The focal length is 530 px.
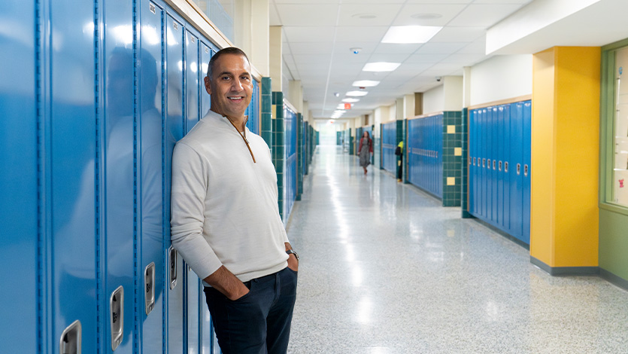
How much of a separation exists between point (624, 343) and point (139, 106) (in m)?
3.44

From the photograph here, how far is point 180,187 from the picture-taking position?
1.60 m

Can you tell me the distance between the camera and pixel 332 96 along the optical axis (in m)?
16.8

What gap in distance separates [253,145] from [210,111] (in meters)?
0.19

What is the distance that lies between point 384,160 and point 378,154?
1884 millimetres

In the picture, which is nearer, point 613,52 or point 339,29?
point 613,52

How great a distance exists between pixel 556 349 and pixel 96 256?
3.13 m

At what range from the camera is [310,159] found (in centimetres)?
2436

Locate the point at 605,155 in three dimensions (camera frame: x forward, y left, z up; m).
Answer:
(5.09, -2.80, 0.21)

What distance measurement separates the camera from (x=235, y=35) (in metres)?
5.11

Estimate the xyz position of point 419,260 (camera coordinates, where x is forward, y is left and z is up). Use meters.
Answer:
(5.81, -1.16, -0.91)

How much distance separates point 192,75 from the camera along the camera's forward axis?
2109 millimetres

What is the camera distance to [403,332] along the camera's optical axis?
3.67m

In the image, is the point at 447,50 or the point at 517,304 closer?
the point at 517,304

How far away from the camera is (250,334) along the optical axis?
5.75 ft

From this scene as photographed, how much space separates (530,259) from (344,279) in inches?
86.8

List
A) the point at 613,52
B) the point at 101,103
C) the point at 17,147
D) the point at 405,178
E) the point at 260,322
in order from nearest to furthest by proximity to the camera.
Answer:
the point at 17,147 < the point at 101,103 < the point at 260,322 < the point at 613,52 < the point at 405,178

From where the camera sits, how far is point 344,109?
940 inches

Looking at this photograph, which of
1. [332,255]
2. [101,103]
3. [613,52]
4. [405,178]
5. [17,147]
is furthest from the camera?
[405,178]

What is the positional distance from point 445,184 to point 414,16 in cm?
532

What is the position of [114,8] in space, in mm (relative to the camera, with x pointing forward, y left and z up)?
(1277, 481, 405)

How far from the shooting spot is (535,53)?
5.59 metres

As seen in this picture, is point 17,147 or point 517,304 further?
point 517,304
